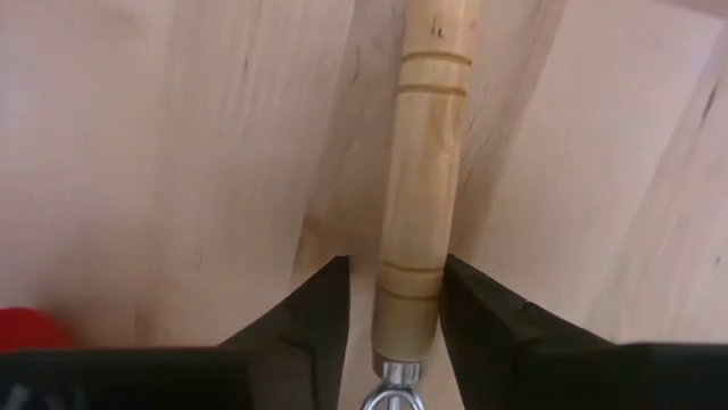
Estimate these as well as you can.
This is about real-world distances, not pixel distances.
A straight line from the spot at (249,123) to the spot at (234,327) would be 6.3 cm long.
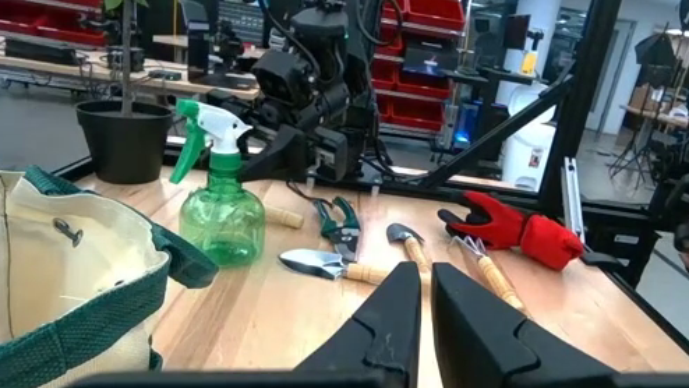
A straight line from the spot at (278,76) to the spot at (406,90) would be 442.7 cm long.
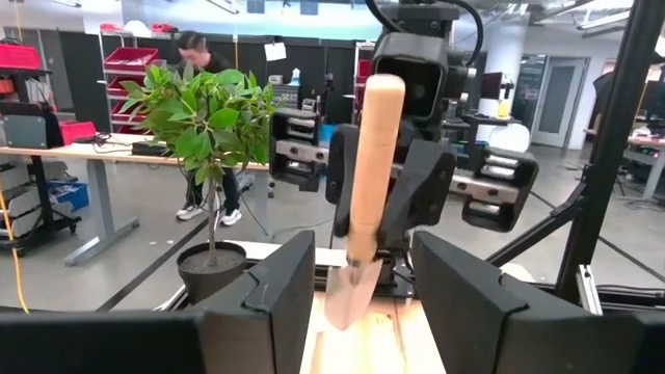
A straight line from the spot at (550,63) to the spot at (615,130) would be 567.5 cm long.
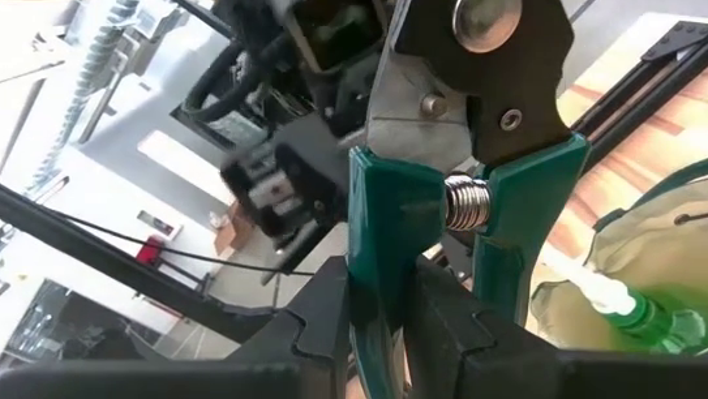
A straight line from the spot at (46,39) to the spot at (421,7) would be 478.5 cm long.
